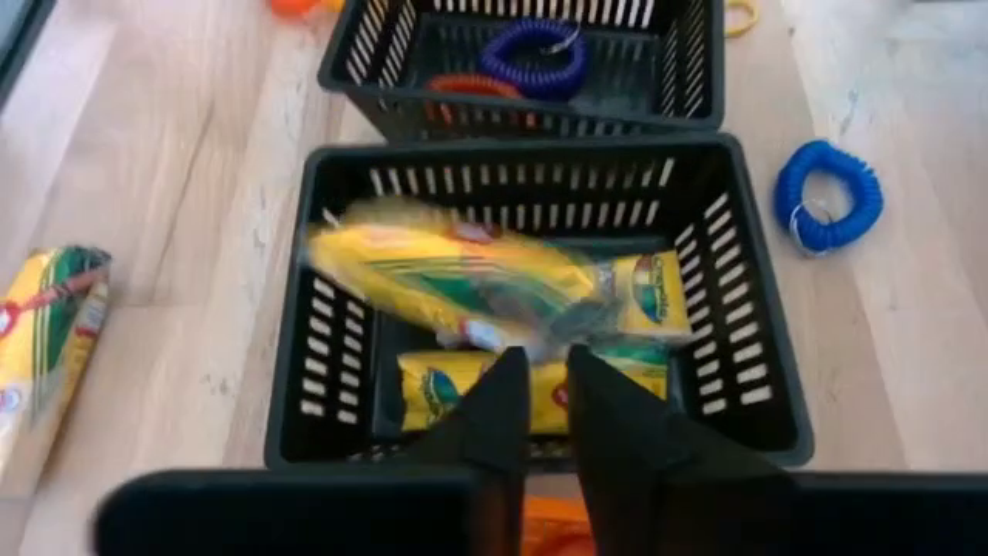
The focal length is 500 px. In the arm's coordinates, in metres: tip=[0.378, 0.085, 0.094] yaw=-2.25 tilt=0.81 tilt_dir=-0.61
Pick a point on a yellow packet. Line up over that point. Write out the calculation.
Yellow packet: pixel (653, 317)
Going straight down, the gripper lands at: (541, 421)
Gap right in the image ≈ 0.043 m
Gap up in the image ≈ 0.037 m
Image right, in the arm's axes = (cos(yaw), sin(yaw)) = (cos(-2.25), sin(-2.25)) = (-0.628, -0.778)
Image up, in the arm's axes = (-sin(yaw), cos(yaw)) = (0.778, -0.628)
Move = gap right · image right + gap up · image up = 0.043 · (-0.628, -0.778) + 0.037 · (0.778, -0.628) = (0.002, -0.057) m
New position = tip + move = (0.378, 0.085) + (0.002, -0.057) = (0.380, 0.028) m
Distance to move = √(0.002² + (-0.057)²) = 0.057 m
Lined up before moving (within 0.02 m)? 0.057 ≥ 0.02, so no
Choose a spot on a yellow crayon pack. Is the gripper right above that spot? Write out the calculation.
Yellow crayon pack: pixel (53, 306)
Going straight down, the gripper lands at: (541, 421)
Gap right in the image ≈ -0.186 m
Gap up in the image ≈ 0.043 m
Image right, in the arm's axes = (cos(yaw), sin(yaw)) = (cos(-2.25), sin(-2.25)) = (-0.628, -0.778)
Image up, in the arm's axes = (-sin(yaw), cos(yaw)) = (0.778, -0.628)
Move = gap right · image right + gap up · image up = -0.186 · (-0.628, -0.778) + 0.043 · (0.778, -0.628) = (0.150, 0.118) m
New position = tip + move = (0.378, 0.085) + (0.150, 0.118) = (0.528, 0.203) m
Distance to move = √(0.150² + 0.118²) = 0.191 m
Lined up (within 0.02 m)? 0.191 ≥ 0.02, so no
